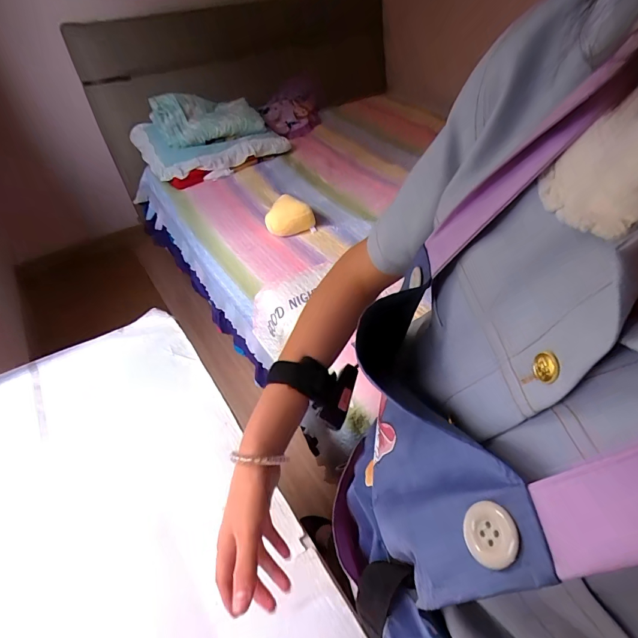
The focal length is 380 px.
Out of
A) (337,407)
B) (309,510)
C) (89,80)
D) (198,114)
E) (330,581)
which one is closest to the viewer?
(337,407)

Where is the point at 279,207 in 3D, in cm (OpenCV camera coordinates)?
(-16.5, -46.8, 158.8)

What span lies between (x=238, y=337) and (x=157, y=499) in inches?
39.60

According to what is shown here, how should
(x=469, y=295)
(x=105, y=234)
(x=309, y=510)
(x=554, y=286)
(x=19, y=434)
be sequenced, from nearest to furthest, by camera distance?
1. (x=554, y=286)
2. (x=469, y=295)
3. (x=19, y=434)
4. (x=309, y=510)
5. (x=105, y=234)

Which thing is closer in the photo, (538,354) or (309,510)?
(538,354)

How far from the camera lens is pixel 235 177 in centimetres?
206.5

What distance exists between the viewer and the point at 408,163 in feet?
7.364

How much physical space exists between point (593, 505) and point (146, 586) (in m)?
0.588

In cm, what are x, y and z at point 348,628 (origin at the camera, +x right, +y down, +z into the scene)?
(3.5, 36.8, 45.0)

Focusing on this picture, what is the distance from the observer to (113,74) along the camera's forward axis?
1.466 meters

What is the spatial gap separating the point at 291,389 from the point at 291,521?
0.264m

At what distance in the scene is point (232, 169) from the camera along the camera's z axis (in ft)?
6.760

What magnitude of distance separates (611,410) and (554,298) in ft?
0.170

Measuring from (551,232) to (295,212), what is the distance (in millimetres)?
1483

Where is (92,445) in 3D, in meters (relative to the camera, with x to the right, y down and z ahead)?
(-0.402, 0.224, 0.671)

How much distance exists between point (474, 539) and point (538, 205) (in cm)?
15.8

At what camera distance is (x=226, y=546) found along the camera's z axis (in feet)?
1.105

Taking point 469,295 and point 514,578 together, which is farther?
point 469,295

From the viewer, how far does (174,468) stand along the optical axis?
2.048 ft

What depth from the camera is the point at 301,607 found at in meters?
0.465

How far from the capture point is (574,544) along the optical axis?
0.433 ft

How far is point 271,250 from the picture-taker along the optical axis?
1477mm
